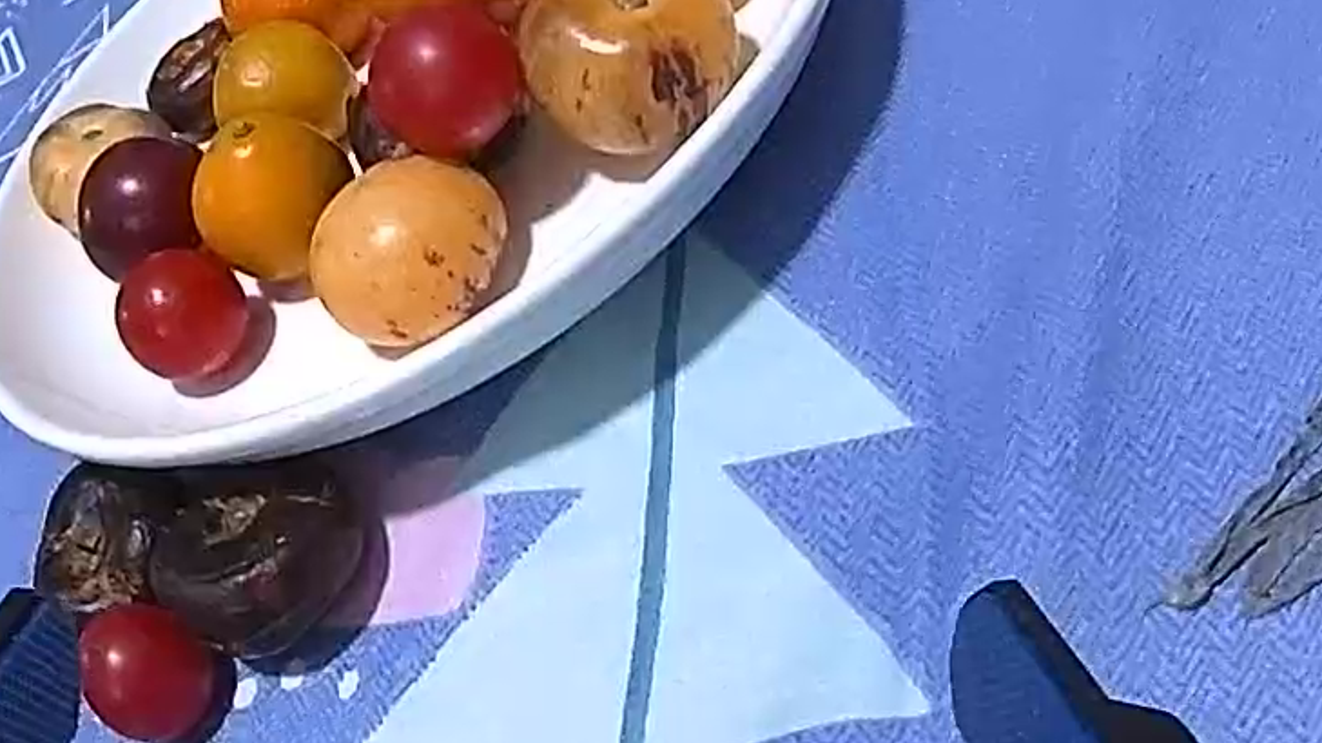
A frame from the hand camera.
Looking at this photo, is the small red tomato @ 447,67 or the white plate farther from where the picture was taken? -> the white plate
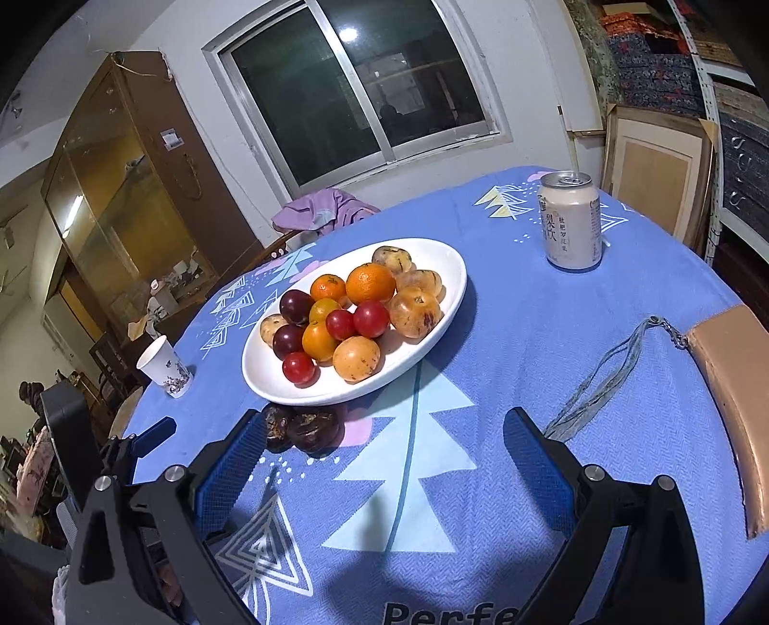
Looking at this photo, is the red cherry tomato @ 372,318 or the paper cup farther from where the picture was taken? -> the paper cup
